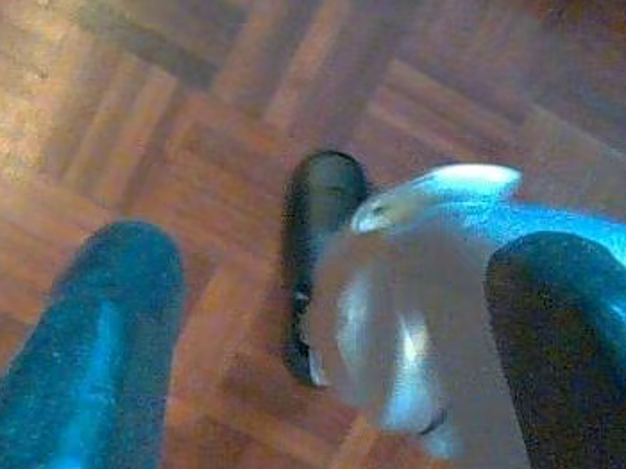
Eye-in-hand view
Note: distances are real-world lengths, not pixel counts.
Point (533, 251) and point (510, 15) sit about 58 centimeters from each other.
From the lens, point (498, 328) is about 11 centimeters away.
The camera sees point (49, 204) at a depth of 63 centimeters.
